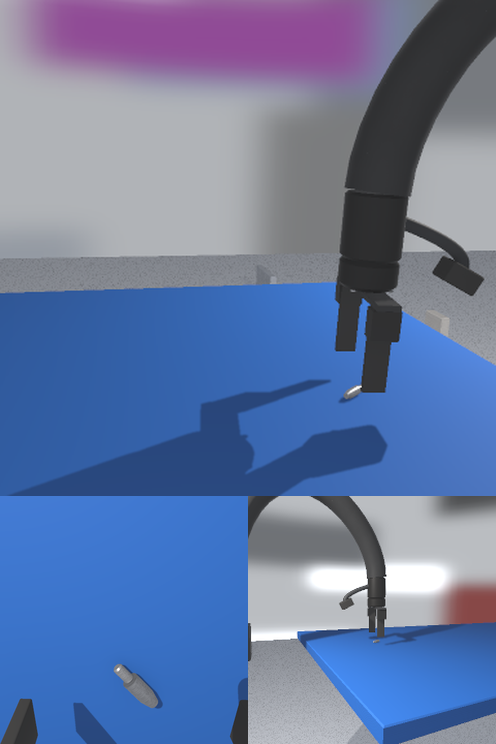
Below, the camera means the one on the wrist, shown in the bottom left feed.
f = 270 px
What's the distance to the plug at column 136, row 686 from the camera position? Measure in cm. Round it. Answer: About 14 cm.
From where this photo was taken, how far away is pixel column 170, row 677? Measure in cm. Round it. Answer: Its depth is about 15 cm.
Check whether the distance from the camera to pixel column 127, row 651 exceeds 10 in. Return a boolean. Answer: False
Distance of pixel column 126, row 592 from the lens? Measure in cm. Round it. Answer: 12 cm from the camera.
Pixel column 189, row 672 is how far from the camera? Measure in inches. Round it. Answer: I'd estimate 6 in.
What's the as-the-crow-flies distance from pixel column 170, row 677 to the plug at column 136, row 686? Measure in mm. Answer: That's roughly 21 mm.
